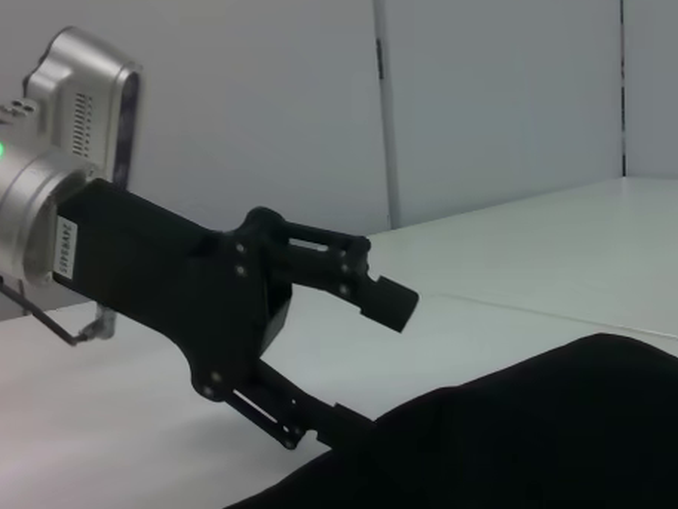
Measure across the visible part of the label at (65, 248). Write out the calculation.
True size ≈ 2.5 cm
Edge pixels: (63, 276), (68, 219)
Size in the image = √((68 − 63)² + (276 − 219)²) = 57 px
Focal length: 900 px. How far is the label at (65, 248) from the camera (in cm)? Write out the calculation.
Depth = focal length × true size / size in the image = 900 × 2.5 / 57 = 39.5 cm
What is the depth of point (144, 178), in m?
0.90
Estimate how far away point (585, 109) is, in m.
1.20
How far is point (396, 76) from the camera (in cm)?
103.5
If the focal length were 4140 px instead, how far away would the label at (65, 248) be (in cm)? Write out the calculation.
Depth = focal length × true size / size in the image = 4140 × 2.5 / 57 = 181.6 cm
